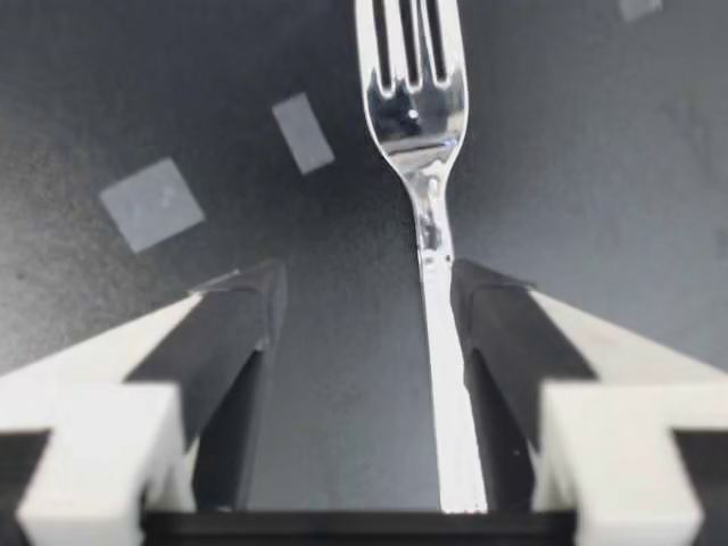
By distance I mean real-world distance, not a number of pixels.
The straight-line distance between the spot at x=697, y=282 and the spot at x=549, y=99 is 7.1 cm.
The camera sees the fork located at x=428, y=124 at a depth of 19.2 cm.
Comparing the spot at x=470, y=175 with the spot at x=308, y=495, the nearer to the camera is the spot at x=470, y=175.
